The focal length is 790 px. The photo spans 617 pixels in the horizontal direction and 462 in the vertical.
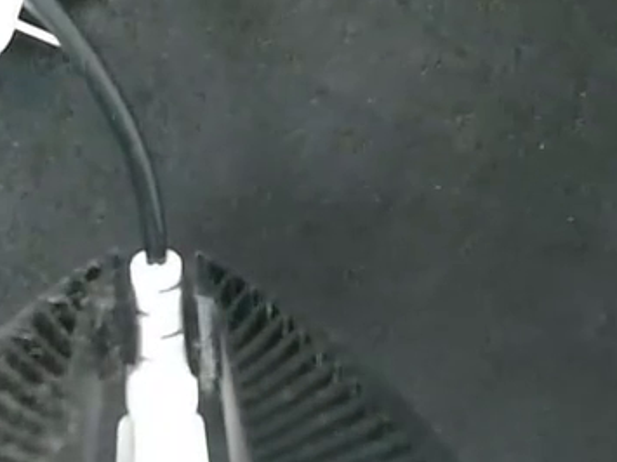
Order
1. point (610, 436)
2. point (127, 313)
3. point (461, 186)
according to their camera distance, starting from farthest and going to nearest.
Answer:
point (610, 436) > point (461, 186) > point (127, 313)

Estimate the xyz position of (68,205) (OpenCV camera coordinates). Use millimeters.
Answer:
(-45, -5, 146)

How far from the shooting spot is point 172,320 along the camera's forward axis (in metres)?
0.13

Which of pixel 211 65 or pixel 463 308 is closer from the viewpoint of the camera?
pixel 211 65

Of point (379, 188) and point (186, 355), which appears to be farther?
point (379, 188)

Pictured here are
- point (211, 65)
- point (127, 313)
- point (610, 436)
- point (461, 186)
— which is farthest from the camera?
point (610, 436)

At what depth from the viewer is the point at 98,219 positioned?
148 millimetres

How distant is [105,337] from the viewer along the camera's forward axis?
113mm

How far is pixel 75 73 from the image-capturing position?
0.464 feet

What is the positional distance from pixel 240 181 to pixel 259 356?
0.05 m

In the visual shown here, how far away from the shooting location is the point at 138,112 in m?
0.15

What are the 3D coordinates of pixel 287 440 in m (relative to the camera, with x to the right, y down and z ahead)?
(-0.003, 0.024, 0.095)

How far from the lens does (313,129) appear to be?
15.8cm

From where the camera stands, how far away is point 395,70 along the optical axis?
16.1 centimetres

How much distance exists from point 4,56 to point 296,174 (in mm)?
60

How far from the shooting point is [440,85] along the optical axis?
164 millimetres

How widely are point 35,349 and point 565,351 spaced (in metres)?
0.12

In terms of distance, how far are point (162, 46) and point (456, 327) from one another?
0.09 m

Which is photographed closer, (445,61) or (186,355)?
(186,355)

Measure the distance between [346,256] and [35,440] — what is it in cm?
8.6

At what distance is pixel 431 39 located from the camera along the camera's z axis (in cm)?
16.2

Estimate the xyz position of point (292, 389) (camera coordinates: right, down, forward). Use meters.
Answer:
(-0.002, 0.020, 0.103)

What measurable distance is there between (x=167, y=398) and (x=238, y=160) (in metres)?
0.05
